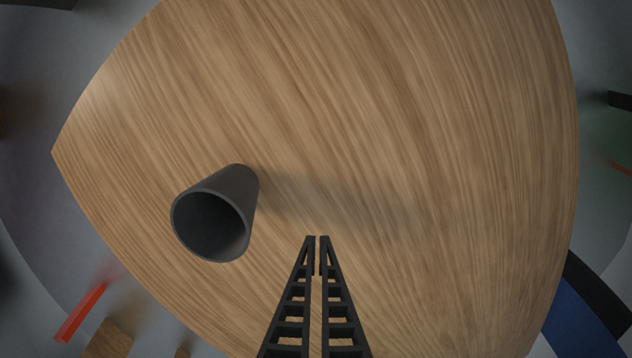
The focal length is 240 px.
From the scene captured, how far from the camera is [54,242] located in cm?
126.7

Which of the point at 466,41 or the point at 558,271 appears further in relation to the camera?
the point at 558,271

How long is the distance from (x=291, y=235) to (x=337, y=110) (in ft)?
0.50

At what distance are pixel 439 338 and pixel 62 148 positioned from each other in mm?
798

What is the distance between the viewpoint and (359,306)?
0.33 meters

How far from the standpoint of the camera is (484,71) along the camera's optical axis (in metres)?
0.21

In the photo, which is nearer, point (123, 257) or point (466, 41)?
point (466, 41)

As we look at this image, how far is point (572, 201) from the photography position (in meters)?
0.28

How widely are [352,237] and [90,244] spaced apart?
2078 millimetres

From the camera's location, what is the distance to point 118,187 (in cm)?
25.5

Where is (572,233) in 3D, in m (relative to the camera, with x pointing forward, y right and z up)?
(1.305, 2.453, -0.523)

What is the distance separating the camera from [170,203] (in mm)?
263

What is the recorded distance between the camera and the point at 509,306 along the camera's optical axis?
37.7 cm

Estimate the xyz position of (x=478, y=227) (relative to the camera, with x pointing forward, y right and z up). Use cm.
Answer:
(28.5, 23.1, -7.0)

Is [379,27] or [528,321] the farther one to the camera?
[528,321]

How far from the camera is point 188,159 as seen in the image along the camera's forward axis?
0.799 ft

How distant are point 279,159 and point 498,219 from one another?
0.32 metres
